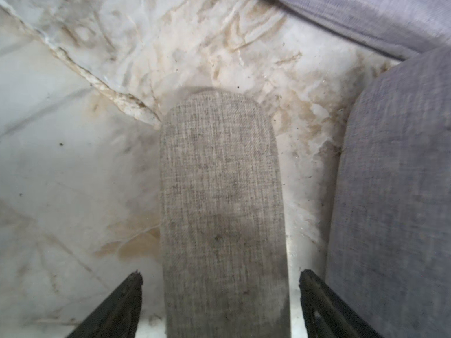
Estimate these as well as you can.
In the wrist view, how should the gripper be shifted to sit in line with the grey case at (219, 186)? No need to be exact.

left: 0cm; up: 4cm

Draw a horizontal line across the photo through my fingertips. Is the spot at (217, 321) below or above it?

below

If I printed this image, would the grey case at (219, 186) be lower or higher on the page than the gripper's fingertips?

higher

